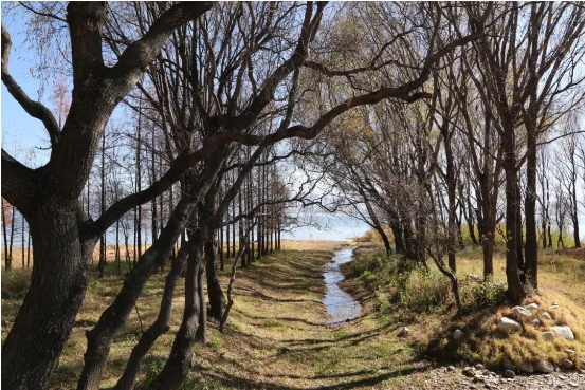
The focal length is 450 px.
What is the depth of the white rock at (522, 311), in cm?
900.8
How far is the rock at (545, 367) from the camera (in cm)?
789.5
